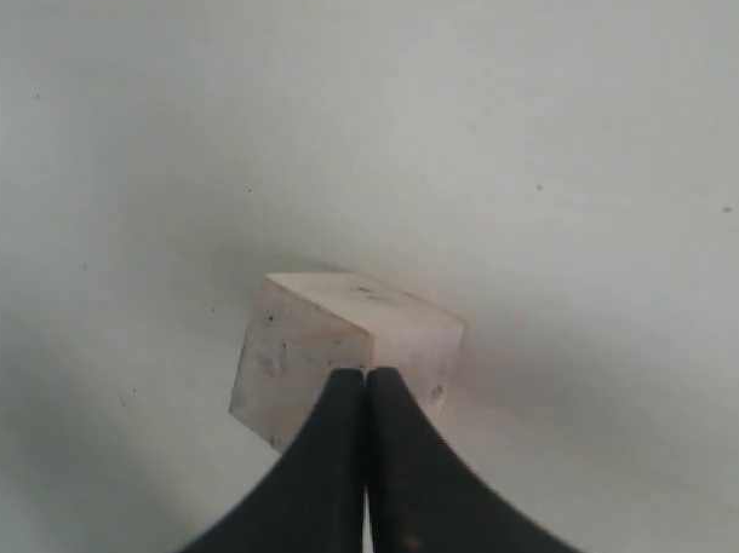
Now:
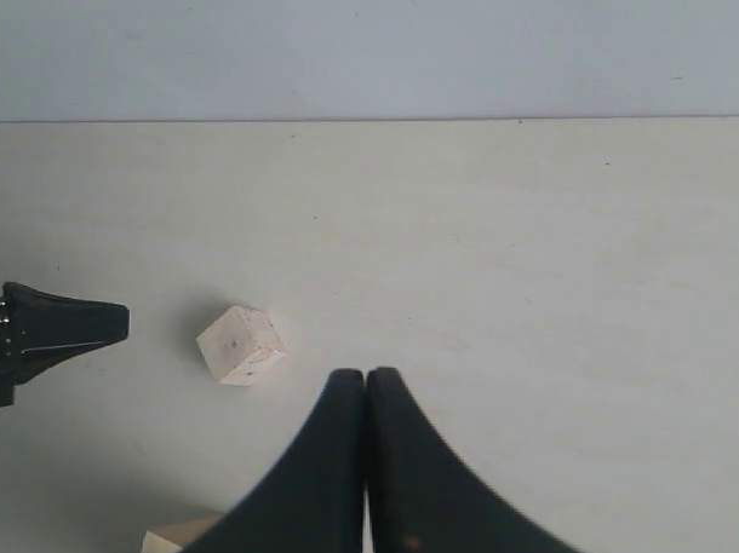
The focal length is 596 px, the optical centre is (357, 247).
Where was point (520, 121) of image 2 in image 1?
out of view
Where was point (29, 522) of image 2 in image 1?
[20, 478]
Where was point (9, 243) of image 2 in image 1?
out of view
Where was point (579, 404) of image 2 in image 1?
out of view
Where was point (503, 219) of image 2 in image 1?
out of view
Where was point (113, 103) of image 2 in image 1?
out of view
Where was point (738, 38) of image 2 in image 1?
out of view
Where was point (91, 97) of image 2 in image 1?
out of view
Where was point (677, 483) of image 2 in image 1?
out of view
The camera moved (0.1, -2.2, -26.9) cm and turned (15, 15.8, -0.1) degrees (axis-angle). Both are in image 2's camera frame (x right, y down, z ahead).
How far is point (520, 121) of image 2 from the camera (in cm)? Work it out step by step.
Same point in image 1: out of view, so can't triangulate
Depth ≈ 40.5 cm
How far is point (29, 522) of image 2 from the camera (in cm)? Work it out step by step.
Same point in image 1: (20, 478)
Lens distortion: small
Without the rotation = (20, 478) rotated by (-15, -15.8, 0.1) degrees = (-347, 783)
Parallax in x = -347 - 29 = -376 px
Pixels from centre = -347 - 357 = -704 px
Depth = (focal length * move right - pixels from centre * move ahead) / parallax = (596 * 0.1 - (-704) * (-26.9)) / (-376) = (59.6 - 18937.6) / (-376) = -18878 / (-376) = 50.2 cm
